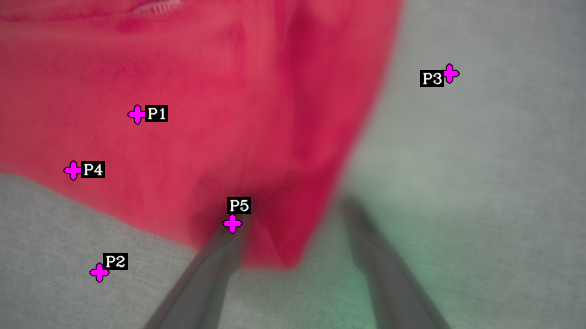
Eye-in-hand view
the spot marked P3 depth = 10 centimeters
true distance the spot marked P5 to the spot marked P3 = 12 centimeters
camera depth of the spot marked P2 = 11 centimeters
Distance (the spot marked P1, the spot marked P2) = 8 centimeters
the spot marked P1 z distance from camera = 11 centimeters
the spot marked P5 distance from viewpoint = 9 centimeters
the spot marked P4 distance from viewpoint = 10 centimeters
